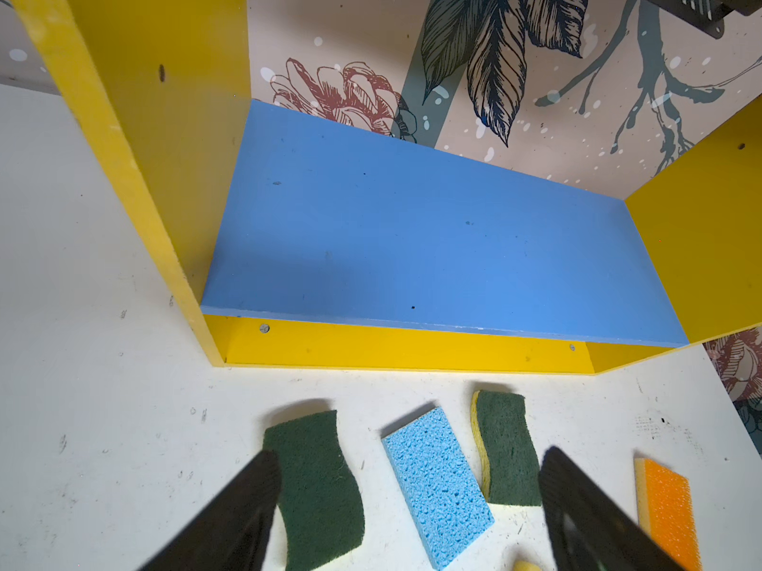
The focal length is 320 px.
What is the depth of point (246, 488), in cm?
7.7
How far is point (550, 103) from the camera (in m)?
0.549
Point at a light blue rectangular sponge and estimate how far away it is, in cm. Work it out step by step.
Position in the image: (452, 516)
Edge pixels: (407, 503), (472, 473)
Size in the image = √((472 − 407)² + (503 − 473)²) = 72 px
True size ≈ 7.6 cm
Depth = focal length × true size / size in the image = 320 × 7.6 / 72 = 33.8 cm
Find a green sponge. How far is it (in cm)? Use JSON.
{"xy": [496, 409], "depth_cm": 38.3}
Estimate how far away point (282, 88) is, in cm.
46.4
